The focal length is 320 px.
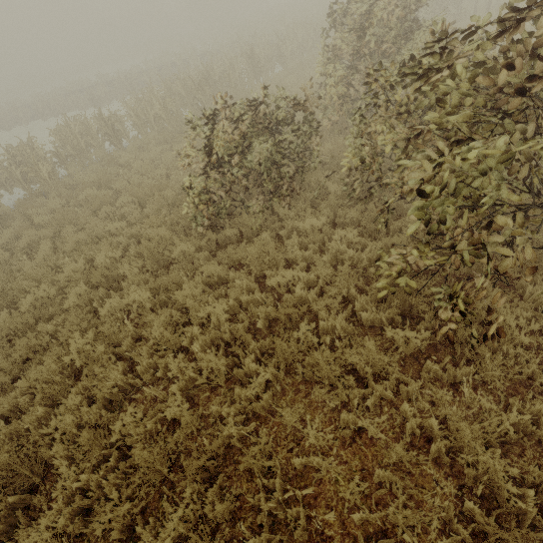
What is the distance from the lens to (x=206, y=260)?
690cm

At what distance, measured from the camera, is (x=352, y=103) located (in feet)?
30.3

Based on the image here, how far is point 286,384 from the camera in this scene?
4542 mm

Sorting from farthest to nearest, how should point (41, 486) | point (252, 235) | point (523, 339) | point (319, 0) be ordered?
point (319, 0)
point (252, 235)
point (41, 486)
point (523, 339)

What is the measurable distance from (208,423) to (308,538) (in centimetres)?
175

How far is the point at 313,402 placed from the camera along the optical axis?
4.28 m

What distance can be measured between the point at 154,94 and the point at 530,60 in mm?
16244

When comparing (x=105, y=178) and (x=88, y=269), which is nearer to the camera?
(x=88, y=269)

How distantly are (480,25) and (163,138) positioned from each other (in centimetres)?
1171

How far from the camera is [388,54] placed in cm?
828

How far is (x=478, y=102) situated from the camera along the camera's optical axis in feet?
10.5

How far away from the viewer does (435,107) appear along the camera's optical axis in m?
4.76

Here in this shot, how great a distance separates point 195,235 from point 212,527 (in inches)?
212

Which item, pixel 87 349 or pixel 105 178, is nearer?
pixel 87 349

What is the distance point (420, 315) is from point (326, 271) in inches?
63.7

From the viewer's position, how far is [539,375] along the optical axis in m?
3.78

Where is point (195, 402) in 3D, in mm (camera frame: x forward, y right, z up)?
(4675, -1104, -1885)

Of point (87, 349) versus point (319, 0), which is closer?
point (87, 349)

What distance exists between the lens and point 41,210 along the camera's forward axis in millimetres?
10211

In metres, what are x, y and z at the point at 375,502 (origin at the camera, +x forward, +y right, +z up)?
(3.41, 1.07, -2.38)

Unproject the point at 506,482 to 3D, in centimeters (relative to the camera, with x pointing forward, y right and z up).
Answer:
(312, 221, -198)

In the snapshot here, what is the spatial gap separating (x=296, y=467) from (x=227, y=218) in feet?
18.4

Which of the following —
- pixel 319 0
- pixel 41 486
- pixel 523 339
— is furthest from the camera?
pixel 319 0
